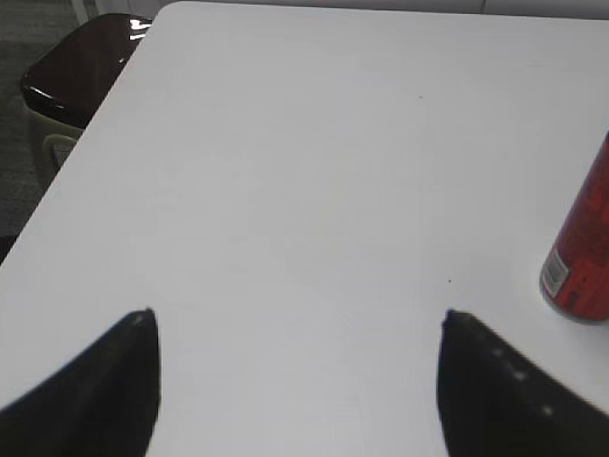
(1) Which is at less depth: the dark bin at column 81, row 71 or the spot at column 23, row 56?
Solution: the dark bin at column 81, row 71
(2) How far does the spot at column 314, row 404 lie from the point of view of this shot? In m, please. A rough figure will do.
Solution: 0.36 m
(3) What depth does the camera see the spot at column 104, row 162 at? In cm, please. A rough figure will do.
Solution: 49 cm
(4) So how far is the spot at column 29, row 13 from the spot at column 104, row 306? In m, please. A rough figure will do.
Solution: 1.89 m
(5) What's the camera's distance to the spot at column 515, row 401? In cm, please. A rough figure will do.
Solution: 9 cm
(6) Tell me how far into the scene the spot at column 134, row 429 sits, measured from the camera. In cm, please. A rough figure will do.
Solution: 11 cm
